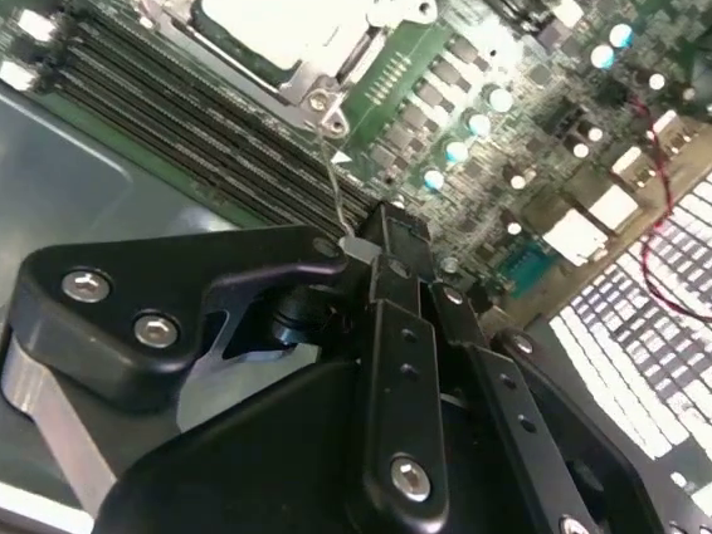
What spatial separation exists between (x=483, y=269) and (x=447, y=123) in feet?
0.25

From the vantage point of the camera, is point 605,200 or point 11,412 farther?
point 605,200

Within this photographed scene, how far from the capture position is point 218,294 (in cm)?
9.0

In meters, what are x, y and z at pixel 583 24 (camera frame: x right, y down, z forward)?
(0.089, -0.095, 0.190)

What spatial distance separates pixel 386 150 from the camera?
211 millimetres

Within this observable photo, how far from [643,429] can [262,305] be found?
128 mm

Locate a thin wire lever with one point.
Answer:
(333,181)

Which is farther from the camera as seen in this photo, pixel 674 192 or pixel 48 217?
pixel 48 217

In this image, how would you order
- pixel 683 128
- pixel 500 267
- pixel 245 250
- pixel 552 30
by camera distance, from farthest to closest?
pixel 500 267 → pixel 683 128 → pixel 552 30 → pixel 245 250

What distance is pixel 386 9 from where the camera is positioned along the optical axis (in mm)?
182

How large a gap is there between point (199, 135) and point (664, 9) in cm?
19.2

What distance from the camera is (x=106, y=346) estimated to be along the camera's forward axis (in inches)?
2.64

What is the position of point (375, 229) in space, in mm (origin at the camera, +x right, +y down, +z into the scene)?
(6, -12, 153)

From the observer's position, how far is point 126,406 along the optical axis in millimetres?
71

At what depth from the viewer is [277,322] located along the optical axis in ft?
0.36

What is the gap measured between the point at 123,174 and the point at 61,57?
0.157 feet

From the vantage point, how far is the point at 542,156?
0.22 meters

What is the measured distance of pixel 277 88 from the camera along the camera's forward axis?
0.642ft
